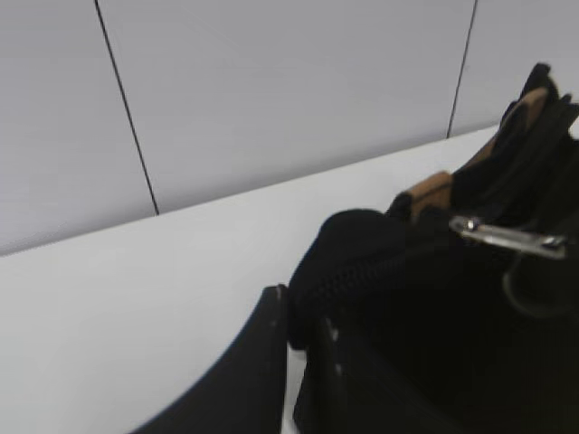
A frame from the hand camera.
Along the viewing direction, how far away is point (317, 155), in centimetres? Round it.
approximately 56 cm
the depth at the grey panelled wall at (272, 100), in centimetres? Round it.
approximately 49 cm
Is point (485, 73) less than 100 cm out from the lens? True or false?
true
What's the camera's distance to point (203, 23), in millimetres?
approximately 409 mm
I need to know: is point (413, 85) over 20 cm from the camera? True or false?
true
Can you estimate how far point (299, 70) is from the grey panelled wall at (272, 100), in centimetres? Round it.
approximately 4 cm
